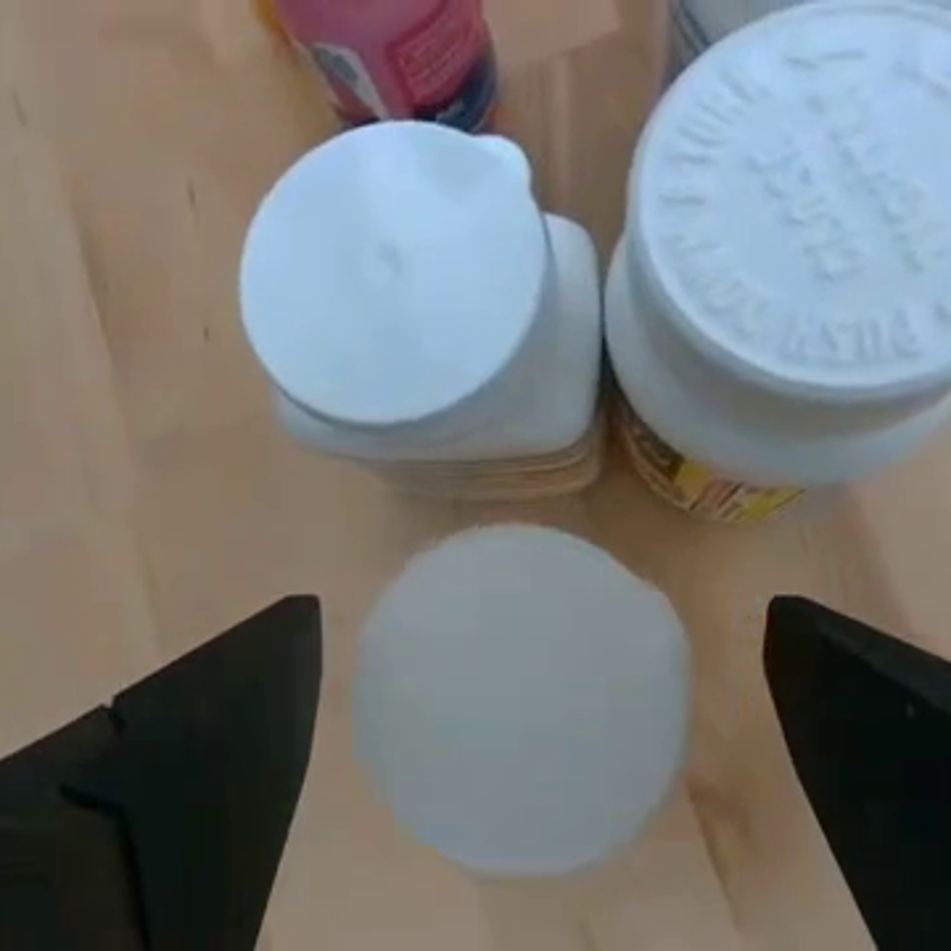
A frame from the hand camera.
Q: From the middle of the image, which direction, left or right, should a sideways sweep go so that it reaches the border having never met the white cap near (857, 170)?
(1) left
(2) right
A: 1
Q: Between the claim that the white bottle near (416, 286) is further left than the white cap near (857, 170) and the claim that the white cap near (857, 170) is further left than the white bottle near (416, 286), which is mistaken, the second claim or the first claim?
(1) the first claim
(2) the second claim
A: 2
